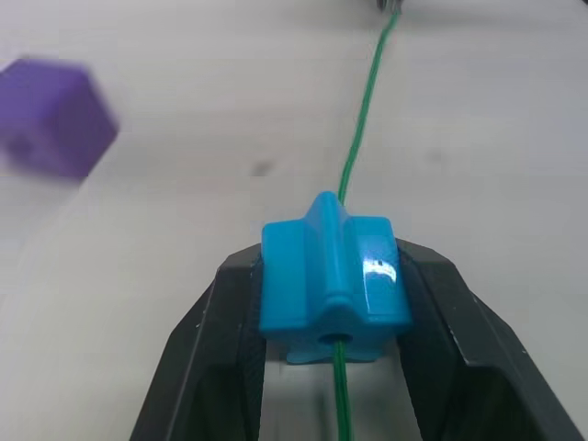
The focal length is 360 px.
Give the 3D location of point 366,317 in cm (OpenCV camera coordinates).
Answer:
(1.5, 2.0, 7.3)

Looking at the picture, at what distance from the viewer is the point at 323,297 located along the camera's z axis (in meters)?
0.069

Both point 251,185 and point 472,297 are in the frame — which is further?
point 251,185

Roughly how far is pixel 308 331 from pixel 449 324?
0.094 feet

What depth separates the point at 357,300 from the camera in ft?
0.237

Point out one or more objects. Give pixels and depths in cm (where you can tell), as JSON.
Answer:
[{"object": "green lace", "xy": [356, 147]}, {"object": "blue block", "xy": [333, 279], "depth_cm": 6.9}]

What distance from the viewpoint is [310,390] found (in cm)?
9.1

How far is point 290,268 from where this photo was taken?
3.24 inches

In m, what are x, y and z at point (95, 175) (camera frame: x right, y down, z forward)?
(-0.084, -0.019, 0.152)

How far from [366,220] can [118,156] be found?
121 millimetres

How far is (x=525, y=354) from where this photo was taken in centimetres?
6.1

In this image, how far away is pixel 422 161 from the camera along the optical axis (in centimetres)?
14.3

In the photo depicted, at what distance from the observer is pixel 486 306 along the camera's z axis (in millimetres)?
66

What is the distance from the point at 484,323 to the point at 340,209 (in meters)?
0.038

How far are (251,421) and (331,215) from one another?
44 millimetres

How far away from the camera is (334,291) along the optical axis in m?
0.068

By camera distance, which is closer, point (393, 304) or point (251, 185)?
point (393, 304)
